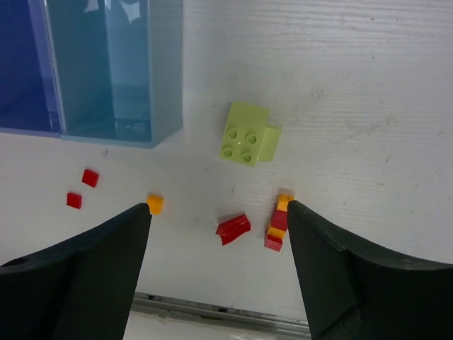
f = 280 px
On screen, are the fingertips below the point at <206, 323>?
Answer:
No.
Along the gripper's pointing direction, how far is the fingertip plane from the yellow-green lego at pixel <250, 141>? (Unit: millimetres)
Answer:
Roughly 85mm.
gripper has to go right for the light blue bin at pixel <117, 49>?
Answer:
No
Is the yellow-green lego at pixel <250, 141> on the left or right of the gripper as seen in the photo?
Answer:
Right for the yellow-green lego at pixel <250, 141>.
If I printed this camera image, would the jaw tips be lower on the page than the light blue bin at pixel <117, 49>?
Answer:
Yes.
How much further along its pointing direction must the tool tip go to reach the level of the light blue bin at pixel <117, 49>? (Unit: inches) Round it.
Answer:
About 7in, forward only.
